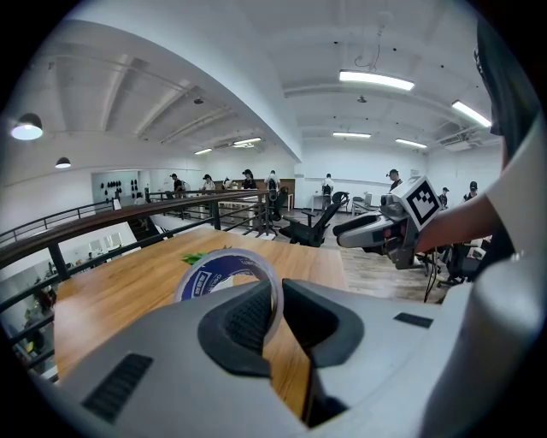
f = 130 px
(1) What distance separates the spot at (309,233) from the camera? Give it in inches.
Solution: It's about 64.5 inches away.
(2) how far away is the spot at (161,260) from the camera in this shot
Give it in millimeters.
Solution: The camera is 471 millimeters from the spot at (161,260).
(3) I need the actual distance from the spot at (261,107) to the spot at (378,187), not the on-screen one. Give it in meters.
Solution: About 5.241 meters, straight-line.
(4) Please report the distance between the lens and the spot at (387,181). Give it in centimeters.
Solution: 416.9 centimeters.
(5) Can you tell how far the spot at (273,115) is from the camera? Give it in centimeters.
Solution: 211.4 centimeters, roughly.
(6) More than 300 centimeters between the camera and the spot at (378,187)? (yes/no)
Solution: yes
